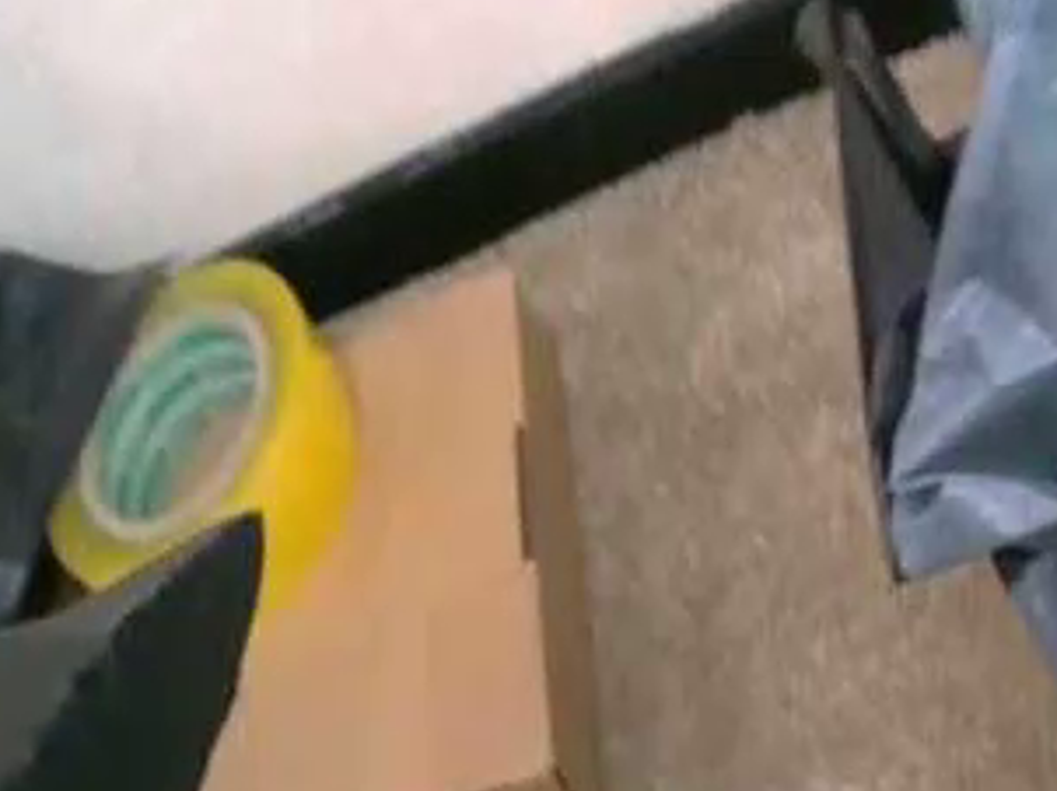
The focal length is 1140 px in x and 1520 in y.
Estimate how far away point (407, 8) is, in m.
0.515
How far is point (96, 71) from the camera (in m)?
0.517
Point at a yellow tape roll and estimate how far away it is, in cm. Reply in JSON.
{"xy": [229, 414], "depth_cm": 43.8}
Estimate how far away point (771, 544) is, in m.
0.439
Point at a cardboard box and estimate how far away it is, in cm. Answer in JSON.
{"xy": [407, 754], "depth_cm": 39.1}
